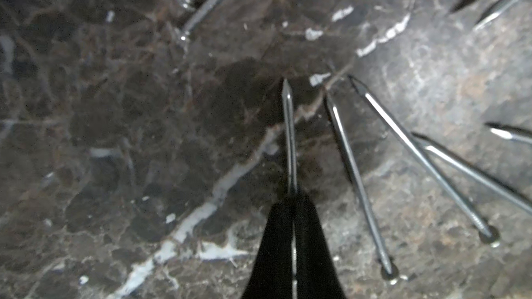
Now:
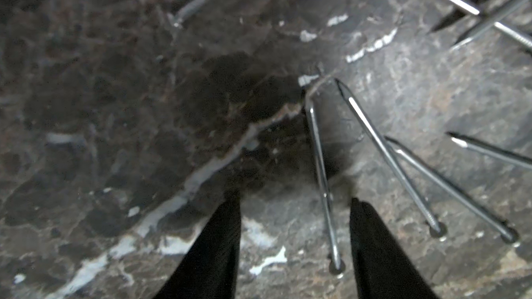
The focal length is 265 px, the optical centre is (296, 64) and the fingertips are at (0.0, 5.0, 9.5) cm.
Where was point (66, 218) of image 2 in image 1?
[115, 225]
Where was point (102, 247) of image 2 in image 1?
[148, 252]
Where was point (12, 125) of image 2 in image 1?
[62, 143]
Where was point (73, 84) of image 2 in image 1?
[105, 103]
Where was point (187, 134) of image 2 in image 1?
[209, 142]
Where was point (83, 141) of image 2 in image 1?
[120, 154]
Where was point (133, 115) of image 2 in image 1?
[159, 127]
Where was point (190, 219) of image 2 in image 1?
[222, 224]
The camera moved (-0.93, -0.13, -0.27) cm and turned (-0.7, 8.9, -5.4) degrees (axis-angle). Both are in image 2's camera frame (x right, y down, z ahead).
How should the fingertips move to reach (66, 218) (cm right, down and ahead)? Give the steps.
Same point in image 1: (115, 225)
Lens distortion: small
Without the rotation = (115, 225) rotated by (0.7, -8.9, 5.4) degrees = (32, 220)
Disparity in x = 32 - 66 = -34 px
Pixels from centre = 32 - 296 = -264 px
Depth = (focal length * move right - pixels from centre * move ahead) / disparity = (265 * (-0.93) - (-264) * (-0.27)) / (-34) = (-246.45 - 71.28) / (-34) = -317.73 / (-34) = 9.3 cm
Right of the camera ≈ -8.1 cm
Down from the camera ≈ 5.1 cm
From the fingertips = (right, down, depth) - fingertips = (-8.1, 5.1, 9.3) - (0.0, 5.0, 9.5) = (-8.1, 0.1, -0.2) cm
If I closed now, would that point be between the fingertips? no
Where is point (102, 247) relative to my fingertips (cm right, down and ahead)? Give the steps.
Same point in image 1: (148, 252)
Lens distortion: small
Without the rotation = (148, 252) rotated by (0.7, -8.9, 5.4) degrees = (70, 250)
Disparity in x = 70 - 102 = -32 px
Pixels from centre = 70 - 296 = -226 px
Depth = (focal length * move right - pixels from centre * move ahead) / disparity = (265 * (-0.93) - (-226) * (-0.27)) / (-32) = (-246.45 - 61.02) / (-32) = -307.47 / (-32) = 9.6 cm
Right of the camera ≈ -7.0 cm
Down from the camera ≈ 6.2 cm
From the fingertips = (right, down, depth) - fingertips = (-7.0, 6.2, 9.6) - (0.0, 5.0, 9.5) = (-7.0, 1.2, 0.1) cm
If I closed now, would that point be between the fingertips? no
